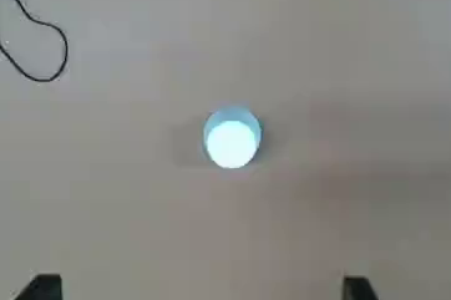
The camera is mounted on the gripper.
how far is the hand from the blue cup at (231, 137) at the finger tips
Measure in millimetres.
The Euclidean distance from the gripper fingertips to the blue cup at (231, 137) is 405 millimetres.

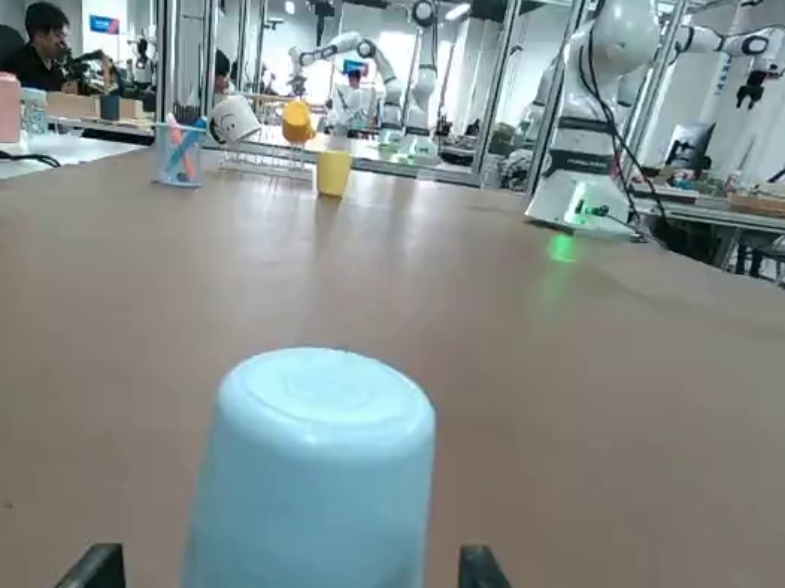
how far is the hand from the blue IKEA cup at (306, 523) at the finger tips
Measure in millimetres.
The Euclidean distance from the gripper fingertips to the blue IKEA cup at (306, 523) is 28 millimetres.

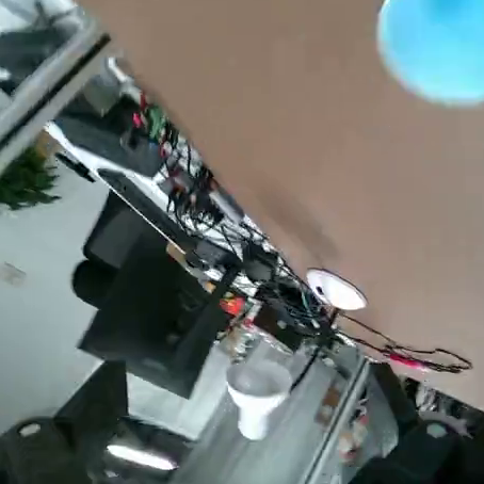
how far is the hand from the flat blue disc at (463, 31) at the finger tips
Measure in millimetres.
The Euclidean distance from the gripper fingertips to the flat blue disc at (463, 31) is 210 millimetres.

